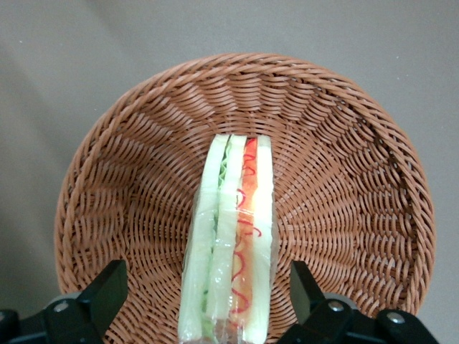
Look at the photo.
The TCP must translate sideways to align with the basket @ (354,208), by five inches to the right.
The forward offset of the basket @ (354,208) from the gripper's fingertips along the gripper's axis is four inches.
